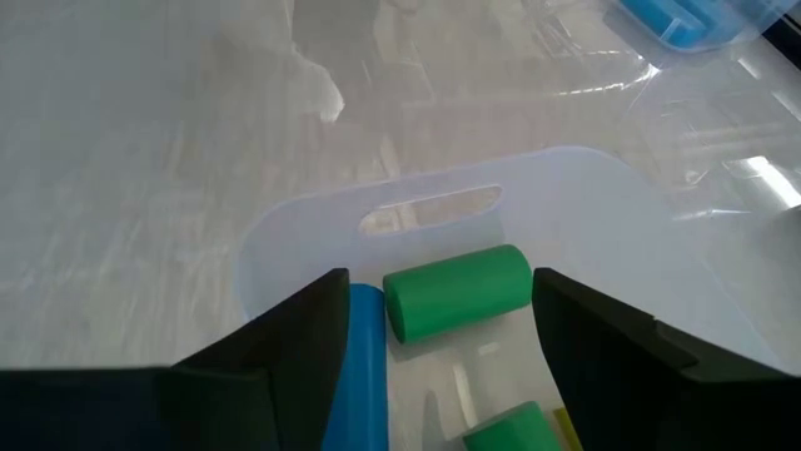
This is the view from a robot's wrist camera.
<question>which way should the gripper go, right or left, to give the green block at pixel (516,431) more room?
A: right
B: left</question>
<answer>B: left</answer>
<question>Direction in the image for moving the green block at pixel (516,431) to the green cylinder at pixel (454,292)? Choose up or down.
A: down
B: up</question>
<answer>B: up</answer>
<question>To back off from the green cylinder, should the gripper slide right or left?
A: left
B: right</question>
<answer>A: left</answer>
